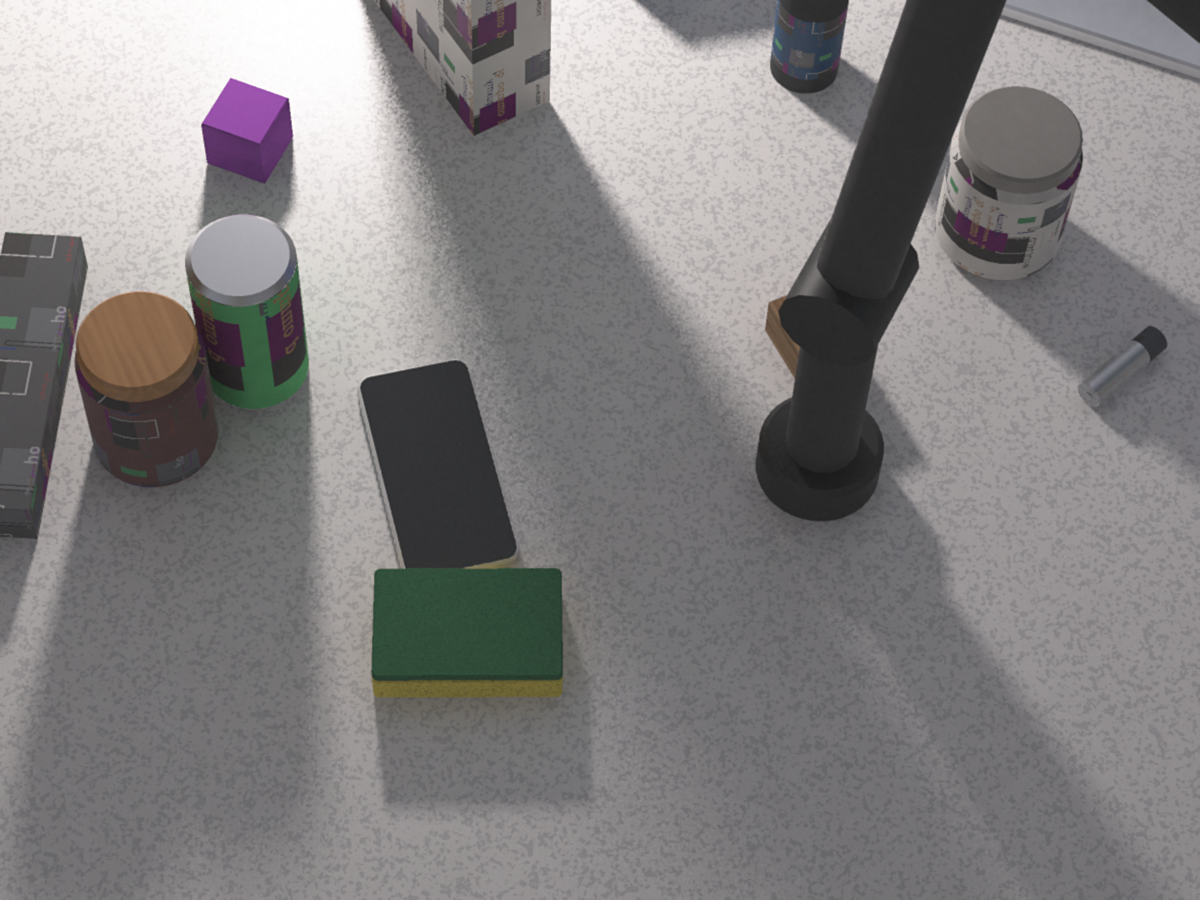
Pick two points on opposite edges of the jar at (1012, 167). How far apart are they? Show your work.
Actual size ≈ 12.6 cm
Opposite edges: (981, 276), (1035, 89)
Size in pixels = √((1035 - 981)² + (276 - 89)²) = 195 px
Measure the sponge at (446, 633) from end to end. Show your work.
Actual size ≈ 11.1 cm
Opposite edges: (372, 633), (562, 633)
Size in pixels = 562 - 372 = 190 px
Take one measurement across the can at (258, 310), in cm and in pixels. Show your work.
Actual size ≈ 6.5 cm
Opposite edges: (195, 321), (302, 303)
Size in pixels = √((302 - 195)² + (321 - 303)²) = 109 px
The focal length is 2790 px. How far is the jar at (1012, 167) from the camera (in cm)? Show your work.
Depth = focal length · actual size / size in pixels = 2790 · 12.6 / 195 = 180.3 cm
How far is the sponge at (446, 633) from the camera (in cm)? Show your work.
Depth = focal length · actual size / size in pixels = 2790 · 11.1 / 190 = 163.0 cm
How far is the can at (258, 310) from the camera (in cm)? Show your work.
Depth = focal length · actual size / size in pixels = 2790 · 6.5 / 109 = 166.4 cm
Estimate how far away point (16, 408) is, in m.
1.693
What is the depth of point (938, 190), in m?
1.840
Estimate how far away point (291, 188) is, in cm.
182.7
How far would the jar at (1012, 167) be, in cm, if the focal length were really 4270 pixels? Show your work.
Depth = focal length · actual size / size in pixels = 4270 · 12.6 / 195 = 275.9 cm
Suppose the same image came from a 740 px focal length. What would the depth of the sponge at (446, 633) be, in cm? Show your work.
Depth = focal length · actual size / size in pixels = 740 · 11.1 / 190 = 43.2 cm
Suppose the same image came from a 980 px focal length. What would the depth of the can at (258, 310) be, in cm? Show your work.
Depth = focal length · actual size / size in pixels = 980 · 6.5 / 109 = 58.4 cm
